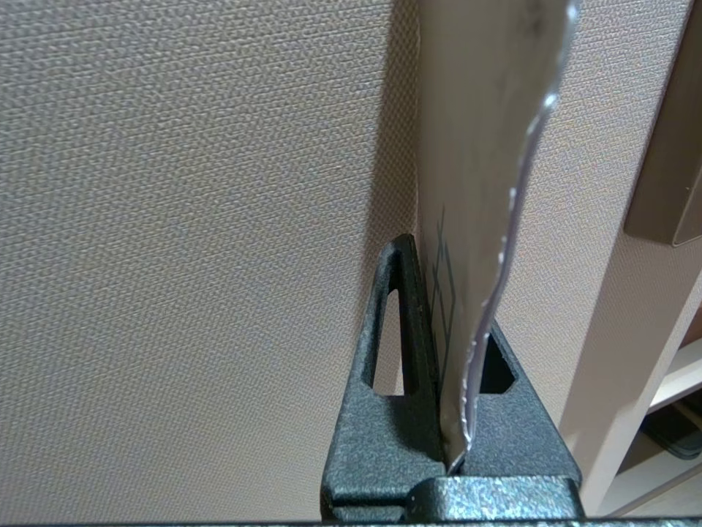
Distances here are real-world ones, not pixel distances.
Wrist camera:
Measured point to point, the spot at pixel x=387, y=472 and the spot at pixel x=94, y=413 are 0.11 m apart.
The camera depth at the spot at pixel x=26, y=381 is 0.13 m.
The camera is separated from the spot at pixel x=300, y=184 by 0.13 m.
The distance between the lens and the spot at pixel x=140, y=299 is 0.13 m.
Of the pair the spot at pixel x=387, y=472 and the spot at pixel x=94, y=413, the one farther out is the spot at pixel x=94, y=413.
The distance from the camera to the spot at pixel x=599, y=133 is 0.17 m.
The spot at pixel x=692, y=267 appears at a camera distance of 0.25 m.
